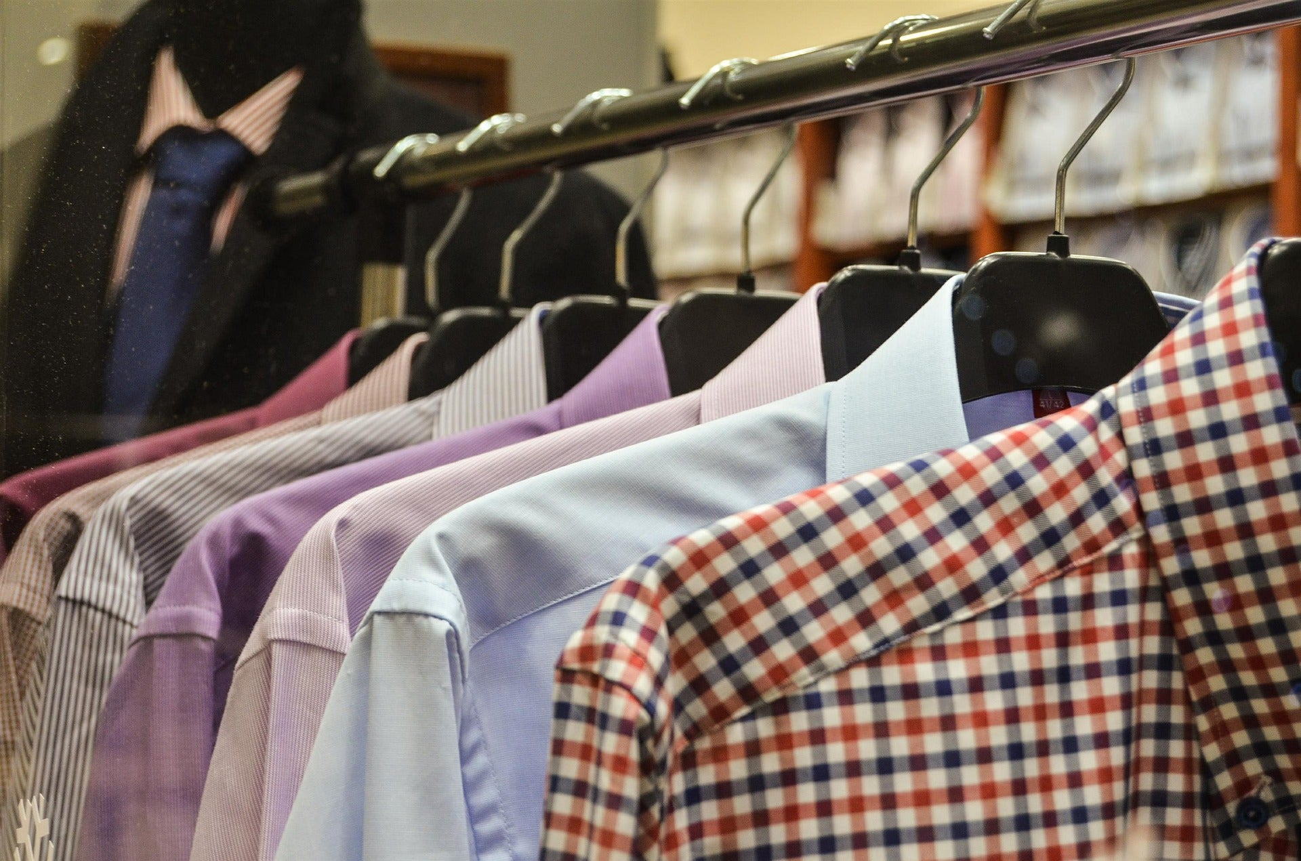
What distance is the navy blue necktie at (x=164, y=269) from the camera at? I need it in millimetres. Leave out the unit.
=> 1559
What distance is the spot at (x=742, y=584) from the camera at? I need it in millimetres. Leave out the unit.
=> 1104
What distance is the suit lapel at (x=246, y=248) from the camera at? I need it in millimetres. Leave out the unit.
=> 1717
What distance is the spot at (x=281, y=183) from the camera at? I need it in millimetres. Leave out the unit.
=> 1766
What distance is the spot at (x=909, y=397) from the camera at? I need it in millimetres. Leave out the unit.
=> 1216
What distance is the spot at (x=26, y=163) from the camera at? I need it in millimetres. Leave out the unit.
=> 1371
